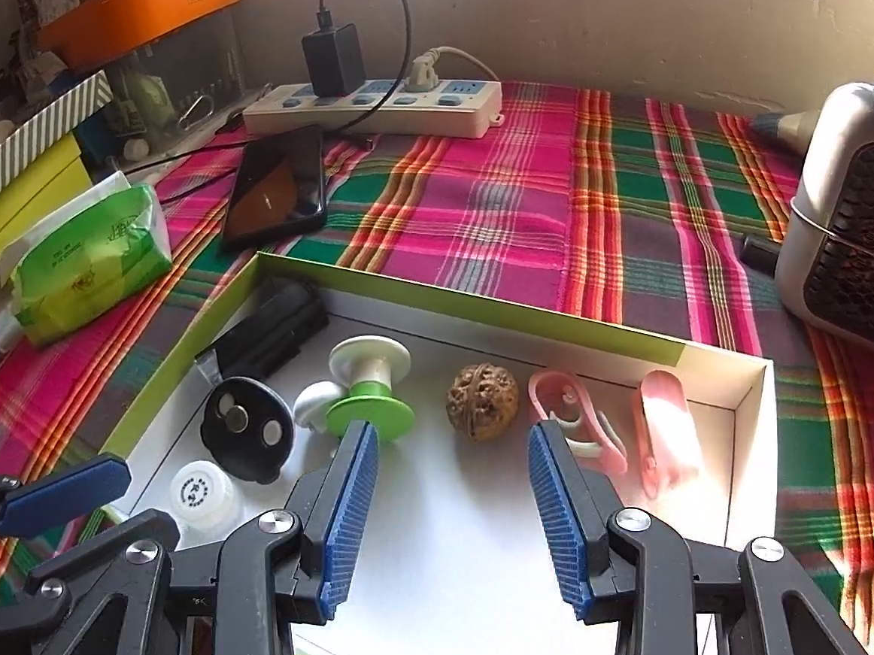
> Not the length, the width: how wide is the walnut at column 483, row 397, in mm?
27
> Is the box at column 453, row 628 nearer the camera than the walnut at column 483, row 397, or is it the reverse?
box
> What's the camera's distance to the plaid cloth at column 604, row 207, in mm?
278
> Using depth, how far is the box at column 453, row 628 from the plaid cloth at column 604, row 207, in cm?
24.9
